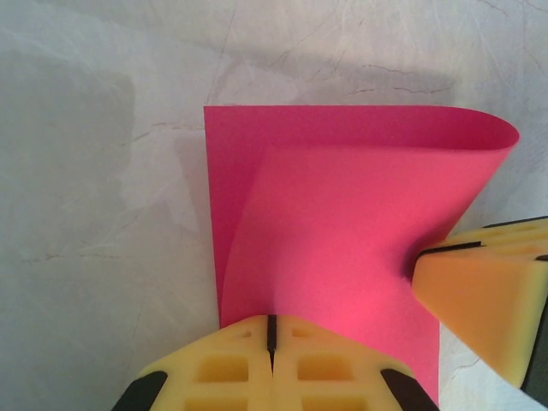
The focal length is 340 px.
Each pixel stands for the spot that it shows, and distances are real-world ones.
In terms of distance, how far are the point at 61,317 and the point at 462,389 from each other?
0.188m

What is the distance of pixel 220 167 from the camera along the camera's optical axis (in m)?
0.077

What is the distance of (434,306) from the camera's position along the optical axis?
108 millimetres

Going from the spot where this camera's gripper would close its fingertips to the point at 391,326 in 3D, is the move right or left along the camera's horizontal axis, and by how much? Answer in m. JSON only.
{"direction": "right", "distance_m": 0.044}

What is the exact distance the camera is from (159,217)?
0.237ft

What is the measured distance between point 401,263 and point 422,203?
2.2cm

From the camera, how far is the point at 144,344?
76 mm

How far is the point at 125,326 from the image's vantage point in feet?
0.239

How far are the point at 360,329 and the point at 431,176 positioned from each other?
58mm

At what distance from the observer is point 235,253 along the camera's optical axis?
8.4 centimetres

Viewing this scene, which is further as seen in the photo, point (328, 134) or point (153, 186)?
point (328, 134)

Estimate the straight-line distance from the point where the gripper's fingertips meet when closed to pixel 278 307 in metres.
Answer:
0.007

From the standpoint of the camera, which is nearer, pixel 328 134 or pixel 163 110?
pixel 163 110

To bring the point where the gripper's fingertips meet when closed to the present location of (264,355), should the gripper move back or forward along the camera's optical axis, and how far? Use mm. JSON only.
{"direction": "back", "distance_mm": 25}

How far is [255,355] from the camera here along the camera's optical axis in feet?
0.223

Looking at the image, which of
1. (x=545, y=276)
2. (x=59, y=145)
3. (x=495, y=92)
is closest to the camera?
(x=59, y=145)

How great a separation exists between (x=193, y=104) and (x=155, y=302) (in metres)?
0.044

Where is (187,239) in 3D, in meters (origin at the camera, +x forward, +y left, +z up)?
(0.077, 0.018, -0.007)

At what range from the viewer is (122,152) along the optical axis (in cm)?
6.6

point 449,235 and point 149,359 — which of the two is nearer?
point 149,359

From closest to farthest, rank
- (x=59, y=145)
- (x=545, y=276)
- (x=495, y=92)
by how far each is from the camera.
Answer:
1. (x=59, y=145)
2. (x=545, y=276)
3. (x=495, y=92)

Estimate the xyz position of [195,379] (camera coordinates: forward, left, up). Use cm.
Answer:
(6.3, 1.4, -3.3)

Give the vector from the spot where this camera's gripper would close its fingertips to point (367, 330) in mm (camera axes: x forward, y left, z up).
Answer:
(23, -33, -7)

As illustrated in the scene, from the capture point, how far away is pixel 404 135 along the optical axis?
4.16 inches

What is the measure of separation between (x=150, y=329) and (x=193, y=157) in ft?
0.132

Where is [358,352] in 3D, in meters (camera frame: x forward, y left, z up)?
(0.068, -0.018, -0.030)

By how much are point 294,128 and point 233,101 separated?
1.7 cm
